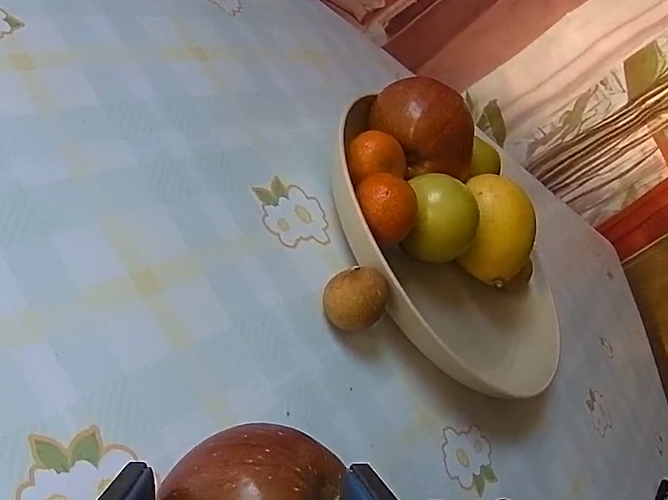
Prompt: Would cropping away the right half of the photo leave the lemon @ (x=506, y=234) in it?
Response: no

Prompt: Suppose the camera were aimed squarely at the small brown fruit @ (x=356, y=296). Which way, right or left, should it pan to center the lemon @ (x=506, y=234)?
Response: right

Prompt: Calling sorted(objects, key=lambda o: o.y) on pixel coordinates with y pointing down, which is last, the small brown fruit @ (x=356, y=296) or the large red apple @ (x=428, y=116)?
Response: the small brown fruit

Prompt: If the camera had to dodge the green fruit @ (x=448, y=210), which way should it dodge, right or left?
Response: left

